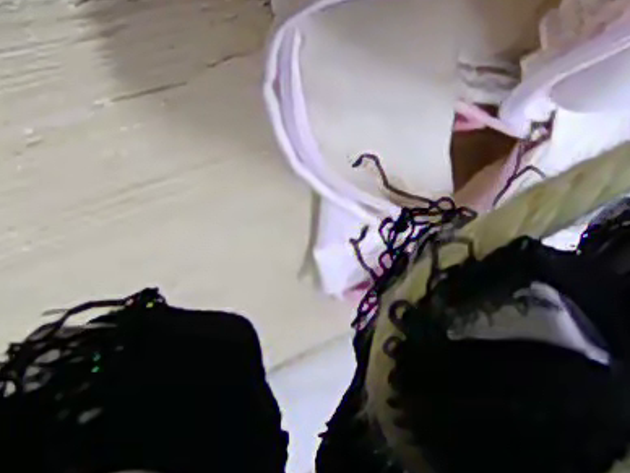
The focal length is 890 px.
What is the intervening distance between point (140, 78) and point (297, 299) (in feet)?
0.759

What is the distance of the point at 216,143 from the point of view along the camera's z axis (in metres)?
0.265

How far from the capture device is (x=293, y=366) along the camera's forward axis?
51.0cm

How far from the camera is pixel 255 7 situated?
0.216 meters

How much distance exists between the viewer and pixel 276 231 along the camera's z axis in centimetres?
34.7

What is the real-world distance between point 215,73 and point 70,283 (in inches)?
3.86

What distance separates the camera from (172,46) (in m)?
0.214

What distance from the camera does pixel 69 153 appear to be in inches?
8.99

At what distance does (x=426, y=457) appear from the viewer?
0.091m

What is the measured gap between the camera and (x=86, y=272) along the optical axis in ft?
0.953

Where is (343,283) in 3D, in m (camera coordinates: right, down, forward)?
(0.014, 0.022, 0.423)

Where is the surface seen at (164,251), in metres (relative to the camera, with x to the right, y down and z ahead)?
(-0.052, 0.005, 0.310)

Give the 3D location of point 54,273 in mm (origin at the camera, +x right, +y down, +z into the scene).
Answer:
(-81, 11, 280)

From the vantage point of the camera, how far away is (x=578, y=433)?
0.090m
